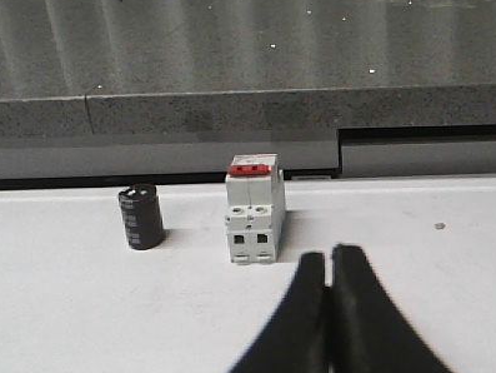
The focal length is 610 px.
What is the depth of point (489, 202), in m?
0.53
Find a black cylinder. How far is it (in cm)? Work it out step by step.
Position in the image: (139, 204)
Edge pixels: (135, 186), (149, 248)
Size in pixels = √((149 - 135)² + (248 - 186)²) = 64 px
Real size ≈ 5.2 cm
Depth = focal length × real size / size in pixels = 610 × 5.2 / 64 = 49.6 cm
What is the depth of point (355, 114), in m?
0.55
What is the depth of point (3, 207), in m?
0.58
